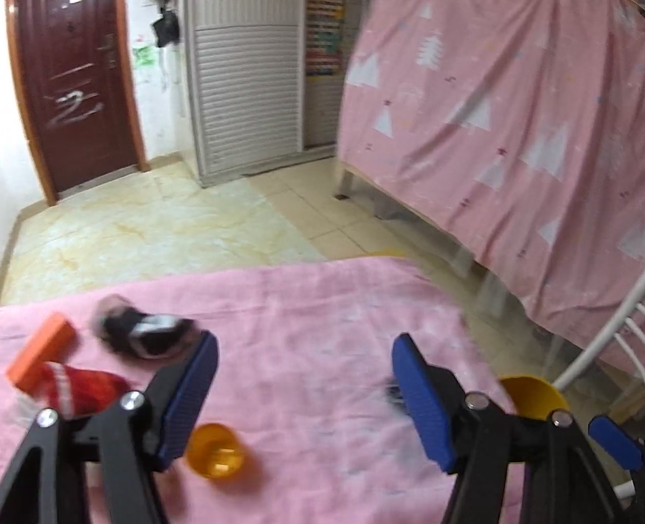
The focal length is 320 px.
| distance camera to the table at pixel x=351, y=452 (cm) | 19.6 |
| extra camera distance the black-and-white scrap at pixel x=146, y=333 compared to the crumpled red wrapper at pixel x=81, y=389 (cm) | 6.1 |
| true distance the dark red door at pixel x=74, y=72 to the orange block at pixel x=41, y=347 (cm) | 234.7 |
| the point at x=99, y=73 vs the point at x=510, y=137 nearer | point at x=510, y=137 |
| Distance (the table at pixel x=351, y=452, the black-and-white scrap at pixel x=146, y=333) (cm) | 18.1 |
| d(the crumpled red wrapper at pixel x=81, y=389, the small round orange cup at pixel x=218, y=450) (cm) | 10.6 |
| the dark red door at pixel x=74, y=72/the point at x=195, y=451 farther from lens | dark red door at pixel x=74, y=72 |
